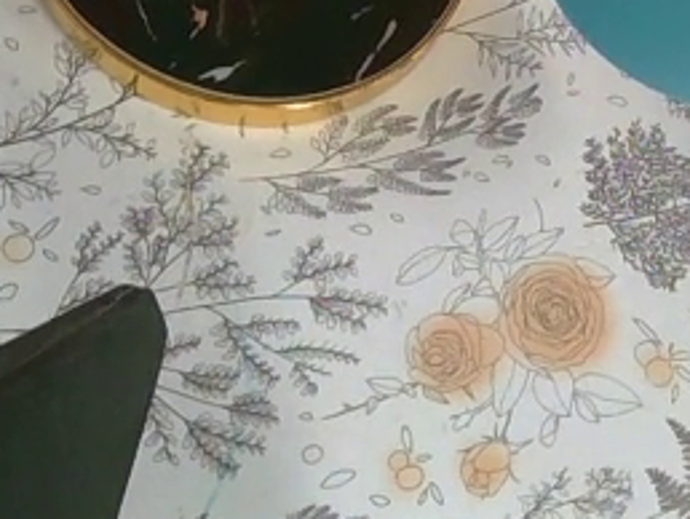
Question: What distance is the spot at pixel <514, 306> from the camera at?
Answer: ~14.1 inches

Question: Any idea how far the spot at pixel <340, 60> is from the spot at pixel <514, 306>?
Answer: ~4.0 inches

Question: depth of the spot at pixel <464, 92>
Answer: ~14.5 inches

